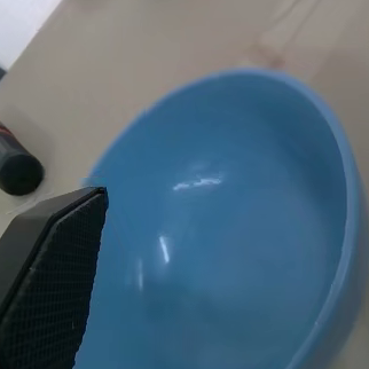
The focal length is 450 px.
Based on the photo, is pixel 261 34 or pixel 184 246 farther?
pixel 261 34

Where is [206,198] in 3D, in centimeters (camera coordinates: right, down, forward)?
(1.1, 0.7, 22.4)

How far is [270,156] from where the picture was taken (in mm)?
200

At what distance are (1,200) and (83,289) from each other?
14.62 inches

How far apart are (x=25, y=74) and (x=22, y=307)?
0.522 m

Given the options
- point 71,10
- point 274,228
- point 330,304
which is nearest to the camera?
point 330,304

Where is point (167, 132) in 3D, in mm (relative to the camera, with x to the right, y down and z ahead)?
(-8, -25, 222)

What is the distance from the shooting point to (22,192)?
0.398 meters

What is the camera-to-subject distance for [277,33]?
0.271 m

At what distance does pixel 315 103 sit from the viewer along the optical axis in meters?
0.145

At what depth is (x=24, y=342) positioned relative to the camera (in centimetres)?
6.5

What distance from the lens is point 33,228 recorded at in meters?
0.076

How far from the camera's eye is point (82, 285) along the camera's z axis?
8.8 cm

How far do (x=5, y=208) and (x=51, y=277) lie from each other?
0.371 meters

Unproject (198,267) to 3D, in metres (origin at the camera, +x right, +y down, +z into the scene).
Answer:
(0.007, 0.039, 0.214)

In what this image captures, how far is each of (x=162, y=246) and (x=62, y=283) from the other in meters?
0.149

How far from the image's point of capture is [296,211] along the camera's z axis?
190 mm

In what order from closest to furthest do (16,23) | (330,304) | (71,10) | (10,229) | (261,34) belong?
(10,229) → (330,304) → (261,34) → (71,10) → (16,23)

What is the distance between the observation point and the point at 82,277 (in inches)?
3.45

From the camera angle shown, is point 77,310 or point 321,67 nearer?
point 77,310

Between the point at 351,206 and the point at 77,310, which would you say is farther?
the point at 351,206

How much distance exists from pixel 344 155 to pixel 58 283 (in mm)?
89

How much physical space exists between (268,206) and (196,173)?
42 mm
